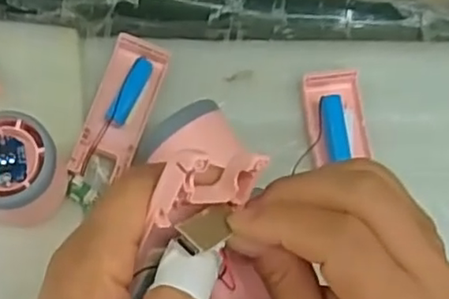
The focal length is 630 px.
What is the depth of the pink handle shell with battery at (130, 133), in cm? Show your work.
Opposite edges: (128, 34), (71, 178)
Actual size ≈ 10.4 cm
Size in pixels = √((128 - 71)² + (178 - 34)²) = 155 px
Depth = focal length · actual size / size in pixels = 630 · 10.4 / 155 = 42.3 cm
